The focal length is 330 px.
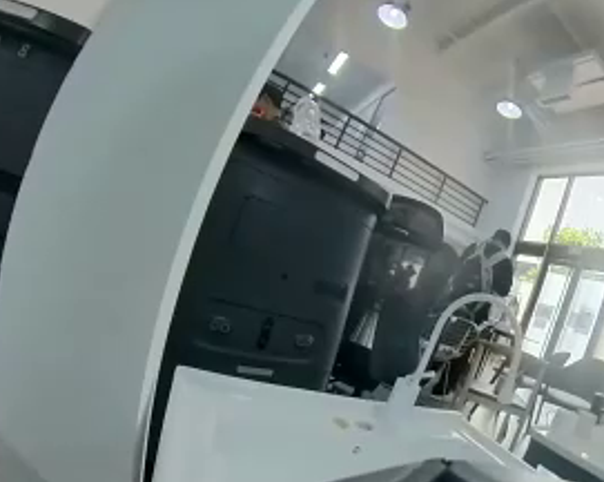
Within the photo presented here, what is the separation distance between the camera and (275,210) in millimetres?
875

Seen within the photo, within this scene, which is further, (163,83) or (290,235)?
(290,235)

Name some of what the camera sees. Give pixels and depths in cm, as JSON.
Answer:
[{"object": "sink", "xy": [252, 445], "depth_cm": 54.0}]

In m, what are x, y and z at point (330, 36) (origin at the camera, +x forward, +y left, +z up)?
(5.515, -0.284, 3.442)

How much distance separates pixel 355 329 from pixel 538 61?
574.5cm

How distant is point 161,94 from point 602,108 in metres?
6.820

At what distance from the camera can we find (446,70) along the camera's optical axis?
569.2 centimetres

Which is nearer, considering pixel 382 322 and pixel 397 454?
pixel 397 454

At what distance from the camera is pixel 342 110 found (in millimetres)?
6074

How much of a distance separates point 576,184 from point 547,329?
9.624ft

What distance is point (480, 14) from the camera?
4.312 metres

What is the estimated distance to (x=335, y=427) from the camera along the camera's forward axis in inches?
24.05

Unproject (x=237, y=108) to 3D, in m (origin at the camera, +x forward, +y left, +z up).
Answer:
(0.440, 0.086, 0.164)

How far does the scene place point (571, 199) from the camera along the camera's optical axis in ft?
16.337

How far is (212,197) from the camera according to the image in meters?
0.832

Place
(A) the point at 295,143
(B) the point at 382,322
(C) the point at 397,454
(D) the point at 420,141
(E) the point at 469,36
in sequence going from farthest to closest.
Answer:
(D) the point at 420,141 → (E) the point at 469,36 → (B) the point at 382,322 → (A) the point at 295,143 → (C) the point at 397,454

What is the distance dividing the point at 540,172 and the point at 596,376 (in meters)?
5.556

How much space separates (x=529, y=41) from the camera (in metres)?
4.179
